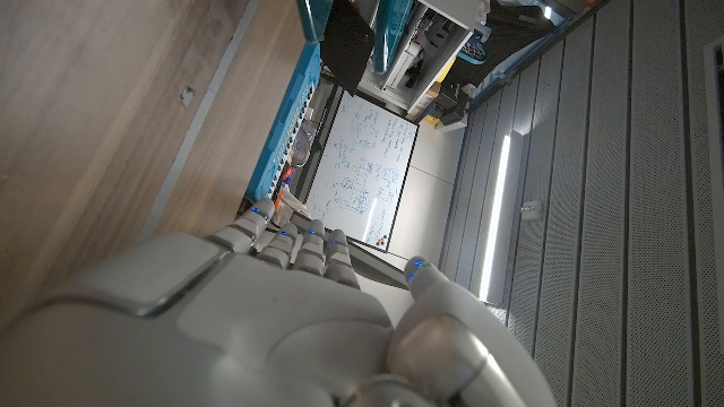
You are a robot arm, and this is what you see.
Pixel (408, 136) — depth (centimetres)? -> 231.8
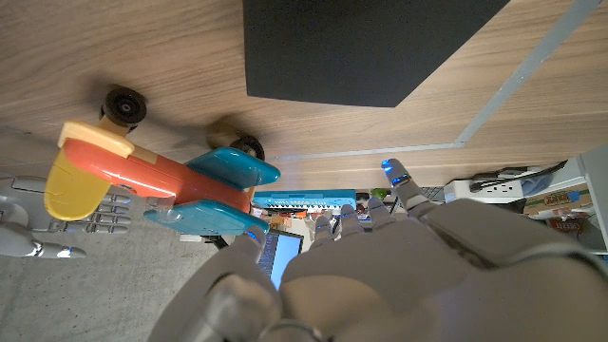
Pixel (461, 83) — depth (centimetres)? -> 22.9
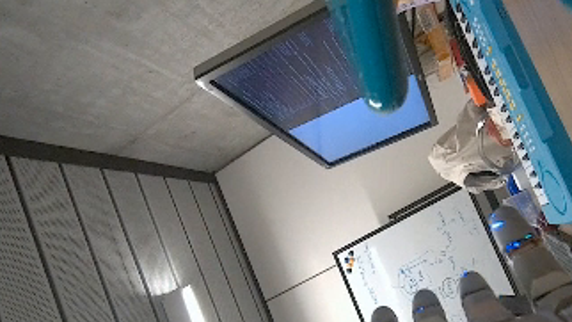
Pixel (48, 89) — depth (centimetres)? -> 159.0
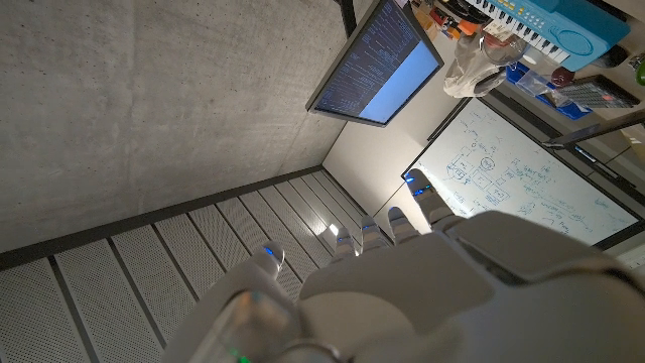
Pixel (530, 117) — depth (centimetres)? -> 149.6
